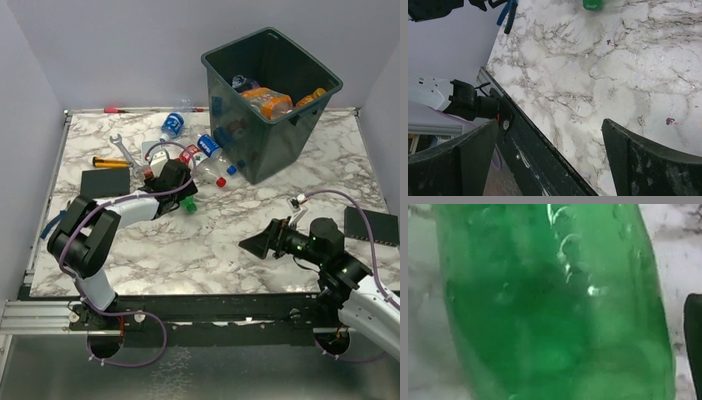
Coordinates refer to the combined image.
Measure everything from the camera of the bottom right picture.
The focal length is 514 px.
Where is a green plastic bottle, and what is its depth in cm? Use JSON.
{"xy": [549, 299], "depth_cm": 11.9}
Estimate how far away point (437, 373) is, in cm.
17.0
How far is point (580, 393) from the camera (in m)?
0.124
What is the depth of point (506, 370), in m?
0.124
